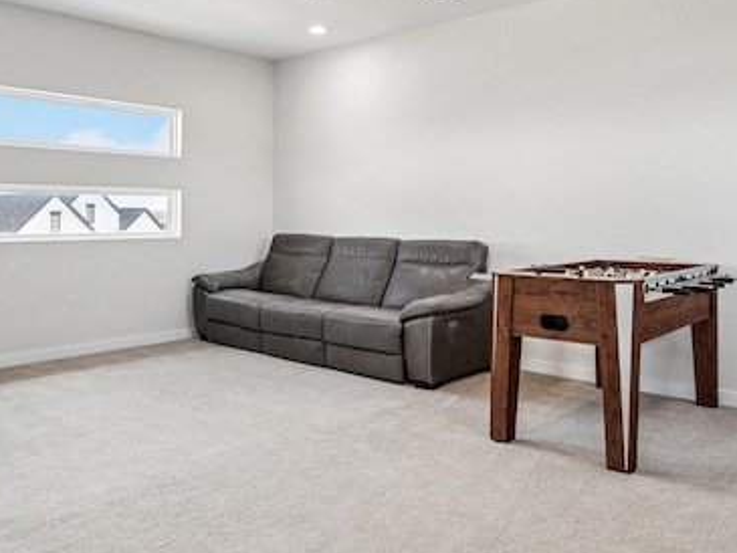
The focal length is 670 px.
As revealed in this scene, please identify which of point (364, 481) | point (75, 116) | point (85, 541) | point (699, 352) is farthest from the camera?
point (75, 116)

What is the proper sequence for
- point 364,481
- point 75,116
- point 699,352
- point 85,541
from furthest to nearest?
point 75,116 > point 699,352 > point 364,481 > point 85,541

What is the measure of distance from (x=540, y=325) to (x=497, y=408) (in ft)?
1.52

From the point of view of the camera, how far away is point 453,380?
451 centimetres

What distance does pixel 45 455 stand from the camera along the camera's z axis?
10.1 ft

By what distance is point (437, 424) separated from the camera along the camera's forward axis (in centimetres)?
358

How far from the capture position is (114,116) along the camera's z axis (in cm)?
553

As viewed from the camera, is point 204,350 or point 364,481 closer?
point 364,481

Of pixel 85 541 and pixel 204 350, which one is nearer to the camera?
pixel 85 541

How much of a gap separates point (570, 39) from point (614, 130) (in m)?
0.73

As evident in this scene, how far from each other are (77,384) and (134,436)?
1279 mm

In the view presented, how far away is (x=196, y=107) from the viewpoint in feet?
19.7

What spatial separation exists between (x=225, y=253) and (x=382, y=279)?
1.73 metres

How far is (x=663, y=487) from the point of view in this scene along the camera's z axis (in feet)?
9.00

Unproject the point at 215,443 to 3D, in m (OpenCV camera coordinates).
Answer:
(-0.74, 0.80, 3.24)

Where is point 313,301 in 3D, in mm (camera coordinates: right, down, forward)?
(-450, 205, 5521)

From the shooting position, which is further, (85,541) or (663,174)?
(663,174)

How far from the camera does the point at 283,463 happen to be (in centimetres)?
298

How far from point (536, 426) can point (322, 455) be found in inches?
47.2

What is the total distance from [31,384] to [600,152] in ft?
13.3

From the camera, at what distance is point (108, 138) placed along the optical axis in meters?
5.47

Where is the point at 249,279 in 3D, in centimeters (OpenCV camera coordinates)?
(-110, 2, 619)

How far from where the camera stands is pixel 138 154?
5.61 meters
